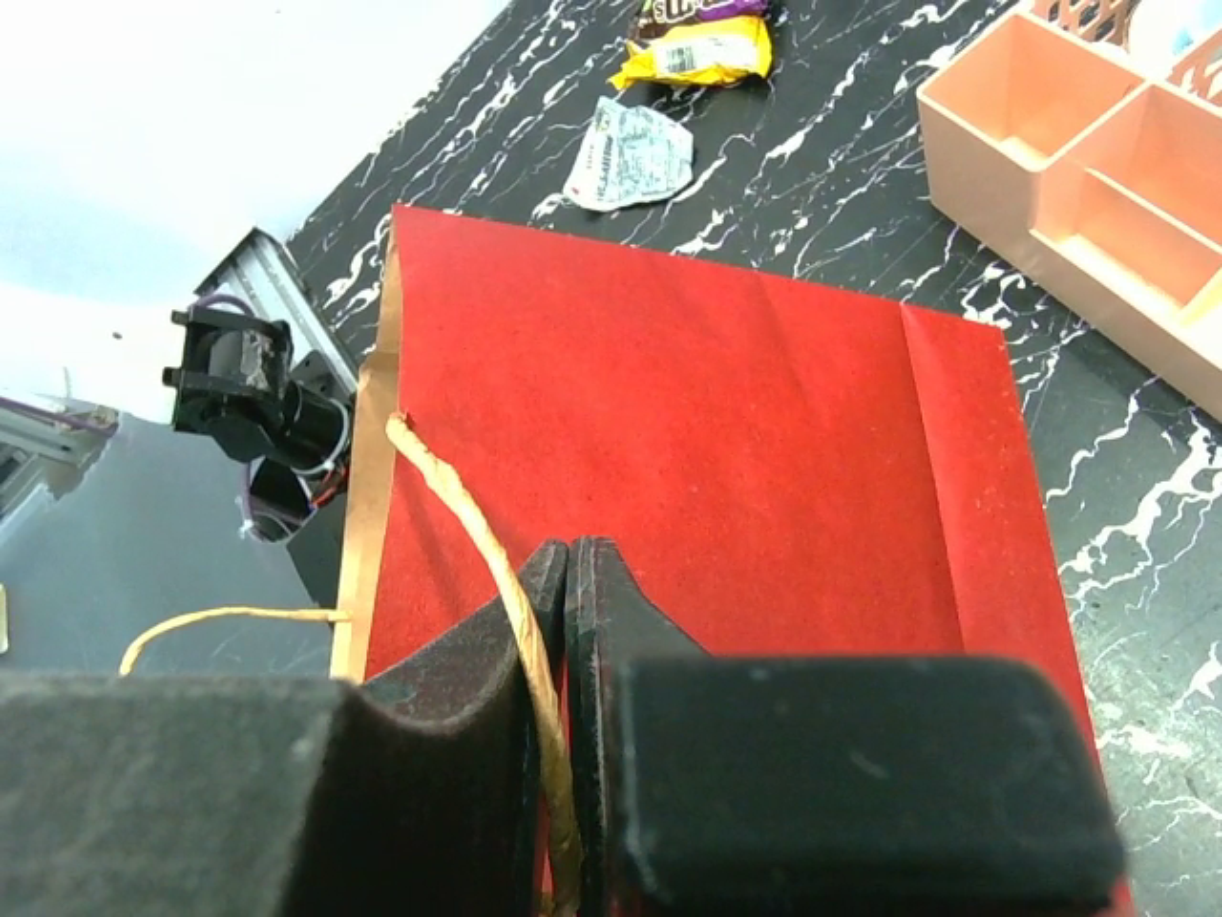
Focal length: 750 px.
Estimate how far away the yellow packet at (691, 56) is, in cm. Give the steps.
Actual size ≈ 11.1 cm
Opposite edges: (621, 67), (770, 45)
Size in the image = sqrt((770 - 621)^2 + (67 - 45)^2) = 151 px
Distance = focal length * actual size / size in the image = 750 * 11.1 / 151 = 55.1 cm
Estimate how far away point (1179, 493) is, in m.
0.347
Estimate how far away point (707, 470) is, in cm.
21.7
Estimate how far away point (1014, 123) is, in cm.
42.5
